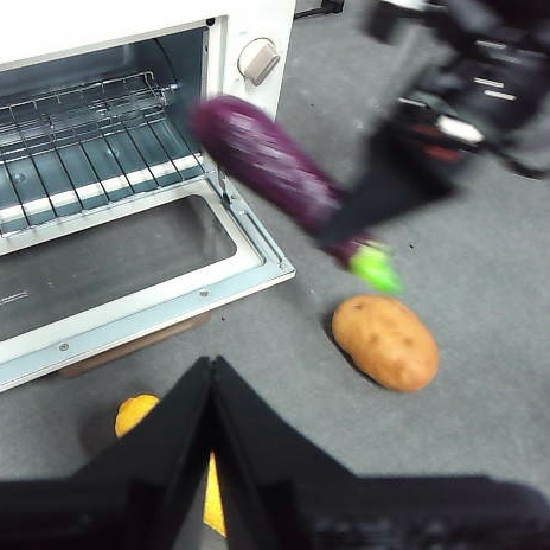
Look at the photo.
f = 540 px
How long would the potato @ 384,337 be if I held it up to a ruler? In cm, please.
approx. 9.1 cm
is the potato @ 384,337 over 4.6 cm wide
yes
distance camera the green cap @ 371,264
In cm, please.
approx. 29.4 cm
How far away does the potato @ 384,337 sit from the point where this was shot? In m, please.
approx. 0.429 m
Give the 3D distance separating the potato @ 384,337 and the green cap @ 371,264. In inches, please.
approx. 6.1 in
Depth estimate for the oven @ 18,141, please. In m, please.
approx. 0.569 m
